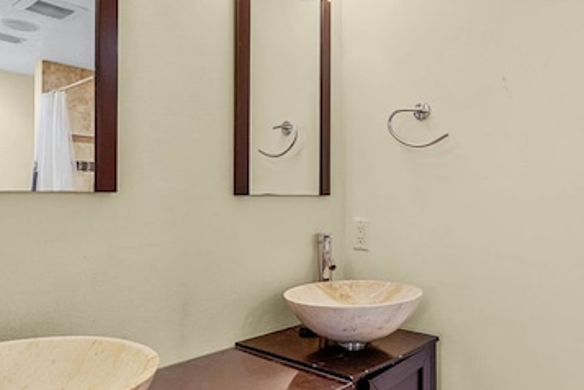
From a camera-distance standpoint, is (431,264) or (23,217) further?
(431,264)

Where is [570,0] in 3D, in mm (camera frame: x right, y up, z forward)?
(802, 559, 1516)

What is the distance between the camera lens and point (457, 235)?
1735 mm

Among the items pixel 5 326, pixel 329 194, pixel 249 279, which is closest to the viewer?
pixel 5 326

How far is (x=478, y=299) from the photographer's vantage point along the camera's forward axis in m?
1.69

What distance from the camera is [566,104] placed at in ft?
4.98

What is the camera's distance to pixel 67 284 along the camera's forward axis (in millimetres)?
1245

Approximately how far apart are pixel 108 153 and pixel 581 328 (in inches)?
54.2

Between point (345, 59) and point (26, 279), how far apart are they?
4.49 ft

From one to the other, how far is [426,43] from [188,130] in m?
0.88

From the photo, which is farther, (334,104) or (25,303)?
(334,104)

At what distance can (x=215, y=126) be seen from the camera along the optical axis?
156cm

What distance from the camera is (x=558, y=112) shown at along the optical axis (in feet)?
5.03

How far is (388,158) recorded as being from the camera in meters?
1.90

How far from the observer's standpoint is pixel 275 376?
1.35 m

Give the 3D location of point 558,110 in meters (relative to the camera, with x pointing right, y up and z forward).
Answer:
(0.78, 0.25, 1.53)

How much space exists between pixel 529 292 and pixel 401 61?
0.88 metres

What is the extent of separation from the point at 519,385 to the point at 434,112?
0.90 m

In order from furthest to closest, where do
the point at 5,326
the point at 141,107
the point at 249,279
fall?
1. the point at 249,279
2. the point at 141,107
3. the point at 5,326

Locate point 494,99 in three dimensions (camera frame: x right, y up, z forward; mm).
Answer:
(638, 301, 1654)

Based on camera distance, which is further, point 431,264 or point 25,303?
point 431,264

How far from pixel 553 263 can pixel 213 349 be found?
3.37 feet

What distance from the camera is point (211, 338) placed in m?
1.54
